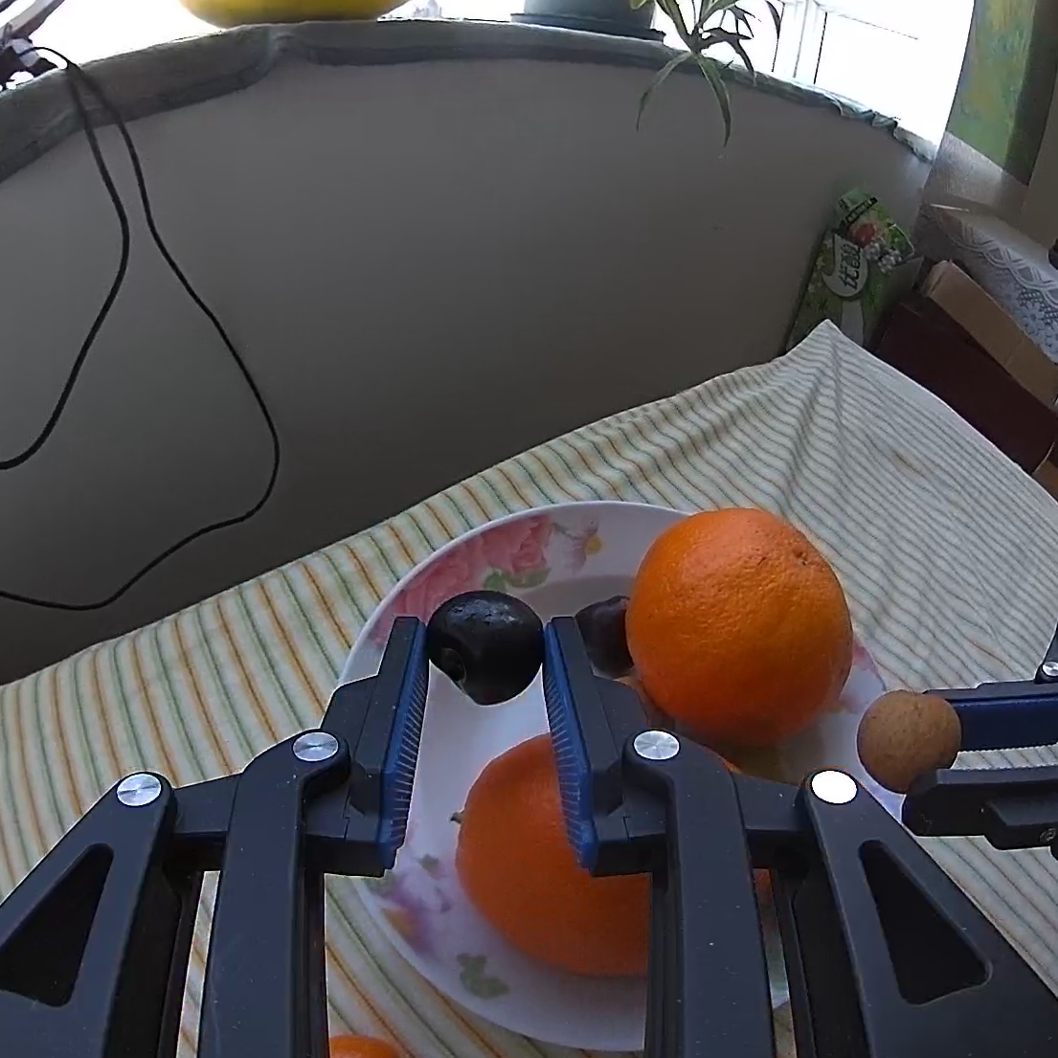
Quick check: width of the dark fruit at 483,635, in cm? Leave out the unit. 2.4
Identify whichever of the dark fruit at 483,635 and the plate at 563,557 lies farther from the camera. plate
